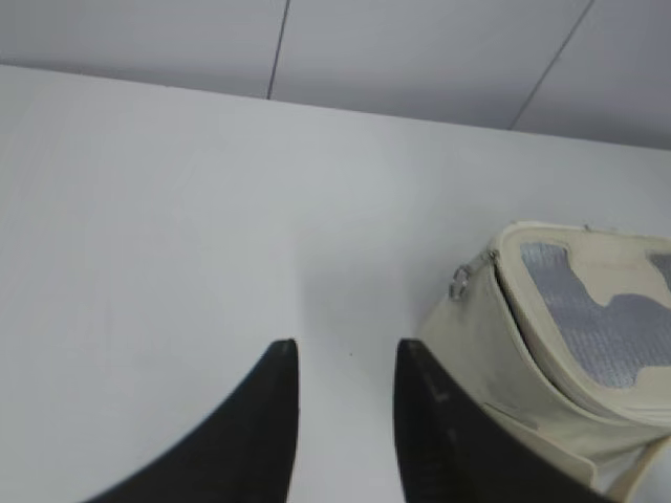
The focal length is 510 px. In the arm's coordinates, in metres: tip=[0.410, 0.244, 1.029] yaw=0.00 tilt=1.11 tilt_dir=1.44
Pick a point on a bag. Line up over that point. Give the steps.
Bag: pixel (550, 329)
Spot straight below the gripper: below the picture
Gap right in the picture ≈ 0.166 m
Gap up in the picture ≈ 0.116 m
Picture right, in the arm's axes = (cos(yaw), sin(yaw)) = (cos(0.00), sin(0.00)) = (1.000, 0.000)
Picture up, in the arm's axes = (-sin(yaw), cos(yaw)) = (0.000, 1.000)
Move = gap right × picture right + gap up × picture up = 0.166 × (1.000, 0.000) + 0.116 × (0.000, 1.000) = (0.166, 0.116) m
Goal = tip + move = (0.410, 0.244) + (0.166, 0.116) = (0.576, 0.360) m
Length of the move = √(0.166² + 0.116²) = 0.203 m
Already lined up (within 0.02 m)? 0.203 ≥ 0.02, so no
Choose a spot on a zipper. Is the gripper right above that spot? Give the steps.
Zipper: pixel (464, 271)
Spot straight below the gripper: below the picture
Gap right in the picture ≈ 0.135 m
Gap up in the picture ≈ 0.178 m
Picture right, in the arm's axes = (cos(yaw), sin(yaw)) = (cos(0.00), sin(0.00)) = (1.000, 0.000)
Picture up, in the arm's axes = (-sin(yaw), cos(yaw)) = (0.000, 1.000)
Move = gap right × picture right + gap up × picture up = 0.135 × (1.000, 0.000) + 0.178 × (0.000, 1.000) = (0.135, 0.178) m
Goal = tip + move = (0.410, 0.244) + (0.135, 0.178) = (0.545, 0.422) m
Length of the move = √(0.135² + 0.178²) = 0.223 m
Lined up (within 0.02 m)? 0.223 ≥ 0.02, so no
